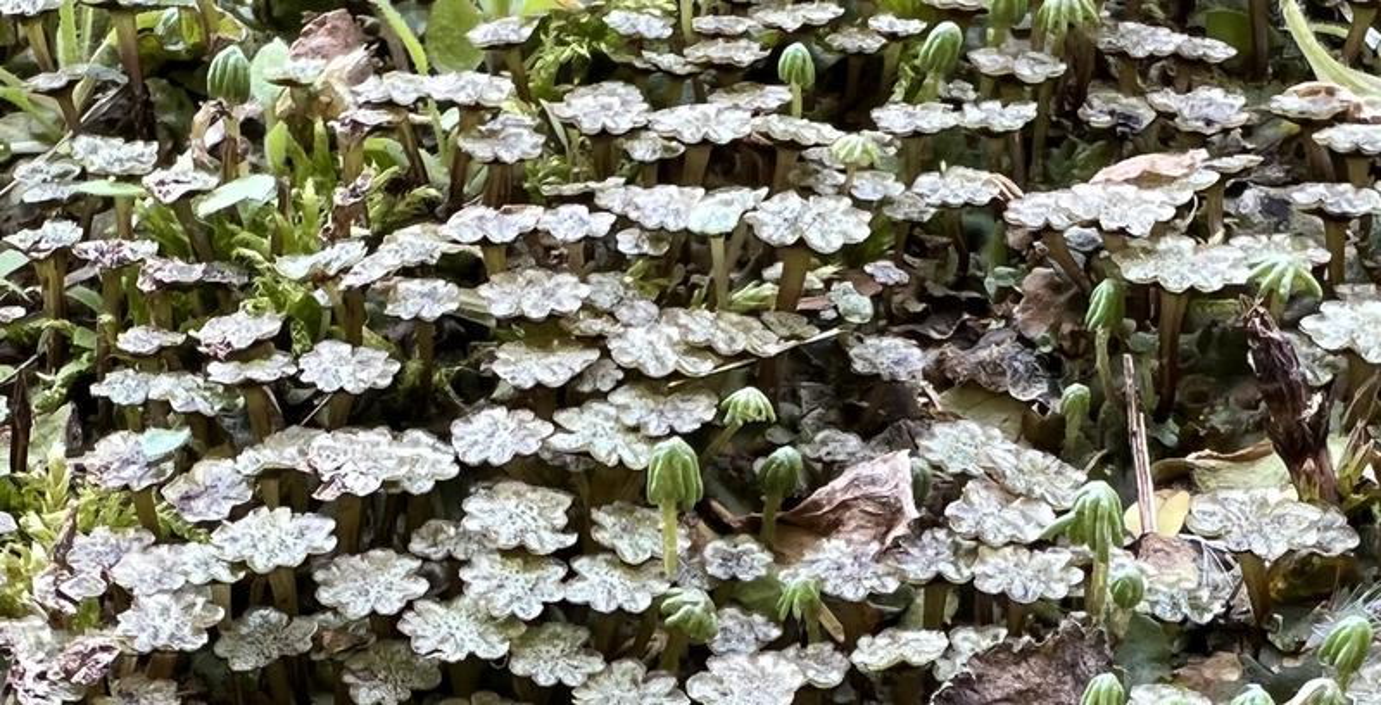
line length the thin dry stick at column 1138, row 448 to the plant stem at column 1169, row 346 (centimetres) = 1.0
the brown stalk at column 1292, row 410 width (centimetres) = 0.5
the thin dry stick at column 1138, row 448 real width (centimetres) = 0.1
the thin dry stick at column 1138, row 448 long side (centimetres) = 1.4
the brown stalk at column 1292, row 410–the curled dead leaf at column 862, row 503 distance (centimetres) = 3.2
depth of the curled dead leaf at column 862, row 503 (centimetres) = 17.9
